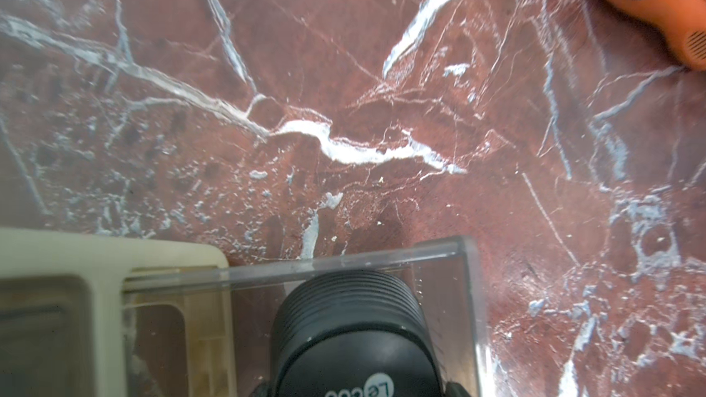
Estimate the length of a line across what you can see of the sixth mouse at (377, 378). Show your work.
True size ≈ 5.2 cm
Opposite edges: (270, 378), (441, 378)
Size in pixels = 441 − 270 = 171 px
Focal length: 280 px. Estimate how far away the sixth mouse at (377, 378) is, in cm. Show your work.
Distance from the camera = focal length × true size ÷ size in pixels = 280 × 5.2 ÷ 171 = 8.5 cm
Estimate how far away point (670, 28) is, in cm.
16.1
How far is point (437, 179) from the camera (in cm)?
16.8
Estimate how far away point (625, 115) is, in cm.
17.0
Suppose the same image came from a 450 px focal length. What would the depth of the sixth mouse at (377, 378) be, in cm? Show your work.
Distance from the camera = focal length × true size ÷ size in pixels = 450 × 5.2 ÷ 171 = 13.7 cm
